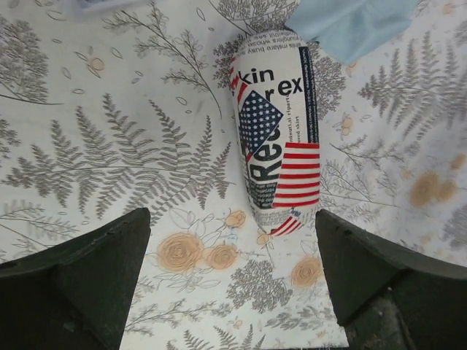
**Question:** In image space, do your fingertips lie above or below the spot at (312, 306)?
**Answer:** The fingertips appear above the spot at (312, 306) in the photo.

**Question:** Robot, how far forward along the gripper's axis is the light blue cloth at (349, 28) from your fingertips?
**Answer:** The light blue cloth at (349, 28): 16 cm.

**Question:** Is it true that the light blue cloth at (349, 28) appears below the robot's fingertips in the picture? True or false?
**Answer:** False.

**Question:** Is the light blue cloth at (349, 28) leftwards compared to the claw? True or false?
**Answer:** false

